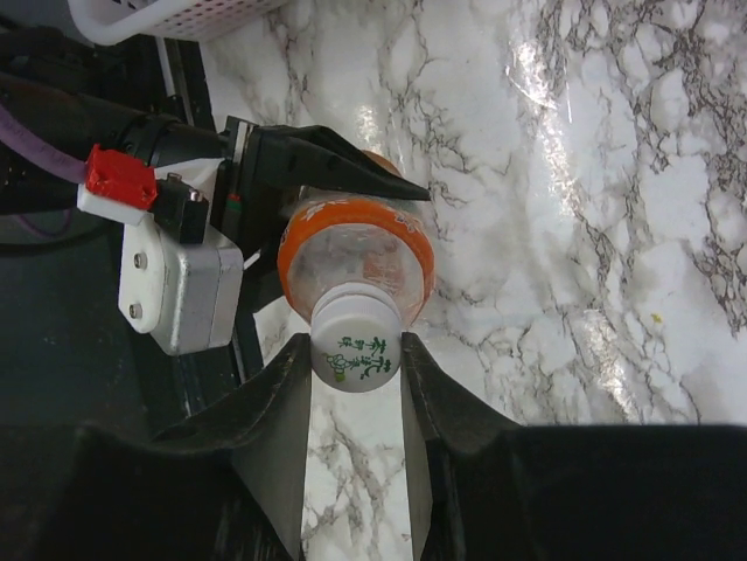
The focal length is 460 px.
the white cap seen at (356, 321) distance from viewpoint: 133 mm
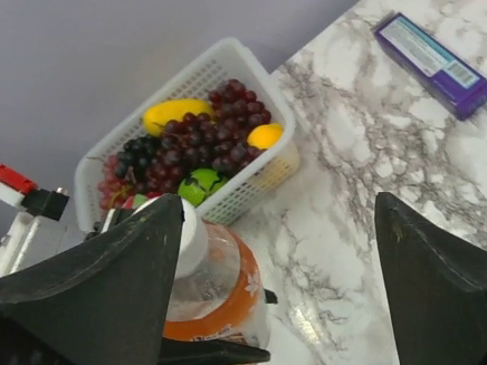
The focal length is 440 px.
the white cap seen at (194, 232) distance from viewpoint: 176 mm
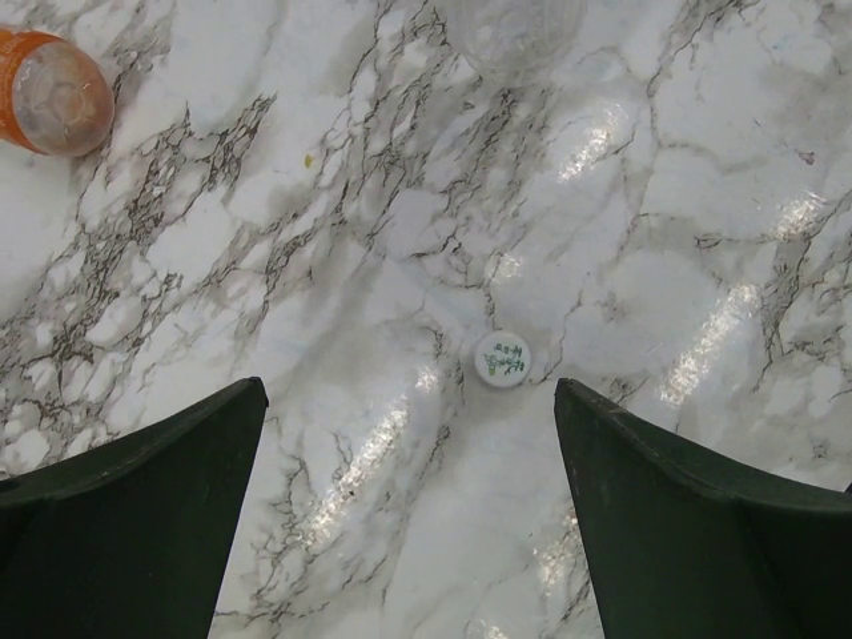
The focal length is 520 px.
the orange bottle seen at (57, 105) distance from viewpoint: 288 mm
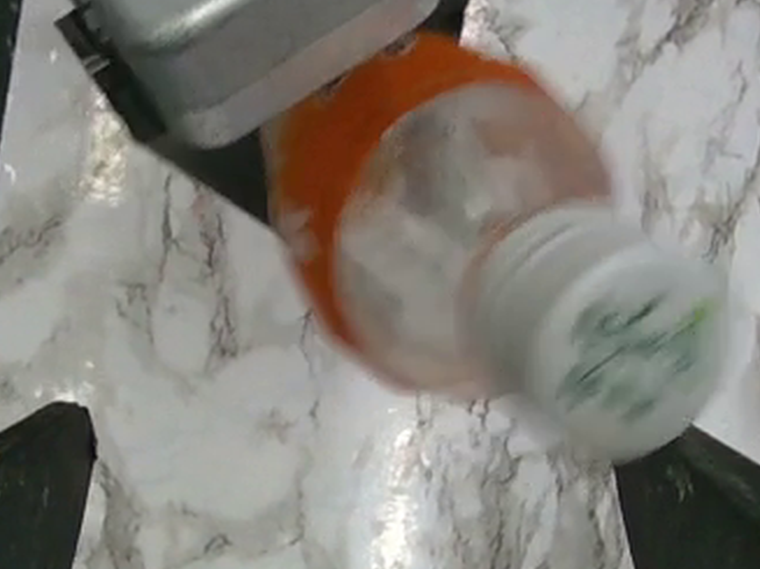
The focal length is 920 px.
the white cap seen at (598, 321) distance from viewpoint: 107 mm
